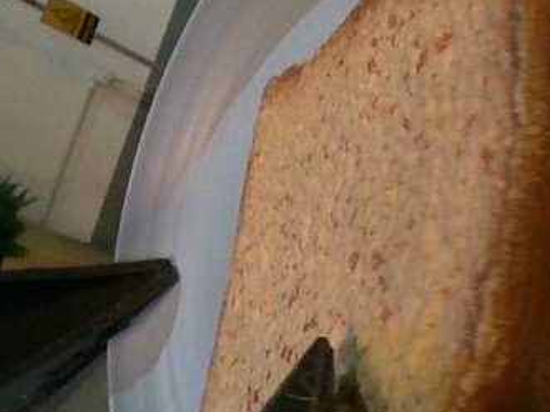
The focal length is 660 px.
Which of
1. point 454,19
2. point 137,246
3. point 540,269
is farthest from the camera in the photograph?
point 137,246

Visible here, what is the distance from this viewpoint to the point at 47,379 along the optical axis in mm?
262

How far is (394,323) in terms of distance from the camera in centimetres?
8.5

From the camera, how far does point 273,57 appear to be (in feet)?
0.843

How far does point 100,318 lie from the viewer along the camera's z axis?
0.862 ft

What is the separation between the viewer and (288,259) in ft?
0.484

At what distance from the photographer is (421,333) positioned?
0.076 meters

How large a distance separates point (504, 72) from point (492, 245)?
0.021 m

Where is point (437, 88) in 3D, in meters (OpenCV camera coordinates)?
(0.023, -0.016, 0.091)

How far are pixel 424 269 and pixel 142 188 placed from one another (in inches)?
8.95

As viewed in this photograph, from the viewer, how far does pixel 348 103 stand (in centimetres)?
13.3

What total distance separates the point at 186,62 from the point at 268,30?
4.3cm

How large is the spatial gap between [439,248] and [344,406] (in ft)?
0.102

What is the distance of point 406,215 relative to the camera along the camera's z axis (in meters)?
0.092

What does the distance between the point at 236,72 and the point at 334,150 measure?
14.5cm

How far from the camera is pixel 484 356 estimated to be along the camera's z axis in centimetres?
6.6

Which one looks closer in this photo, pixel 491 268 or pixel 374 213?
pixel 491 268

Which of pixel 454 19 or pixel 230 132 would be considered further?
pixel 230 132

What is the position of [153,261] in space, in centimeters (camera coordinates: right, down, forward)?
(-4.8, 2.3, 27.7)

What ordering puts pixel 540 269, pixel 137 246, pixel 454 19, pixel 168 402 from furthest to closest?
pixel 137 246 → pixel 168 402 → pixel 454 19 → pixel 540 269

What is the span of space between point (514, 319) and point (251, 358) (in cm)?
10.1

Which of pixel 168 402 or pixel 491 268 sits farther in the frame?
pixel 168 402

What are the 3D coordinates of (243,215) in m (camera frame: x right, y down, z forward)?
(-0.008, 0.003, 0.191)
